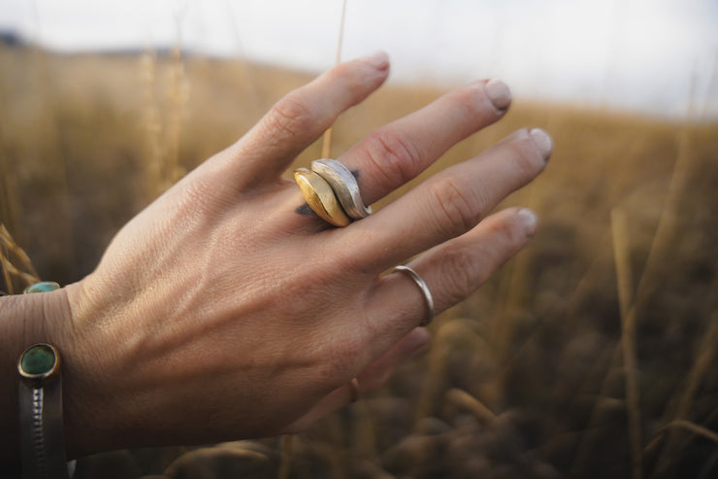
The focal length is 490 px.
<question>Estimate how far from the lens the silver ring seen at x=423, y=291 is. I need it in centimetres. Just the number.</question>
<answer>15.9</answer>
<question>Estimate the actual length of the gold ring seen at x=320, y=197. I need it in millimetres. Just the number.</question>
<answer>22</answer>
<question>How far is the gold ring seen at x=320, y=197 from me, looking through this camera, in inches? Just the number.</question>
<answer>5.6</answer>
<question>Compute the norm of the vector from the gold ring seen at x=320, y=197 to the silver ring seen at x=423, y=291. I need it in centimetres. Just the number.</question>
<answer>4.7</answer>
